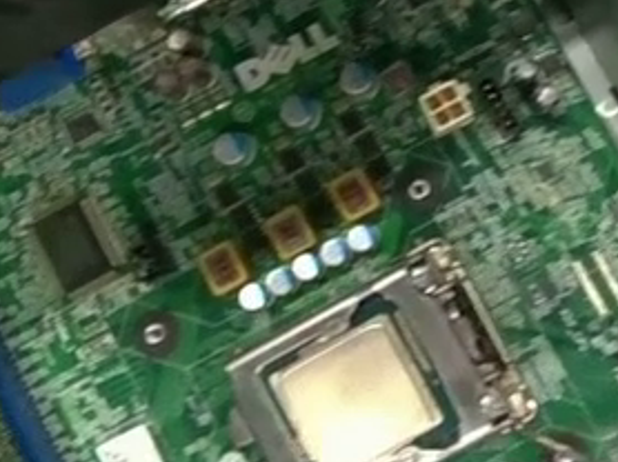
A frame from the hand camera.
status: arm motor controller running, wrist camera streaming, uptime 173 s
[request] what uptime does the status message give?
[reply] the uptime is 173 s.
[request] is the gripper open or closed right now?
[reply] i can't tell, since the gripper's fingers aren't clearly visible in the photo.
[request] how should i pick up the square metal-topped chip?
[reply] release the latch, then lift gently by the edges
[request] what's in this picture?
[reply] it's a close-up, slightly blurry view of a green dell circuit board with a metal-topped chip in a socket, several round capacitors and other small parts.
[request] How far is the green motherboard at pixel [152, 278] from me, looking through this camera? Use a full sentence.
[reply] The camera sees the green motherboard at pixel [152, 278] at a depth of 229 mm.
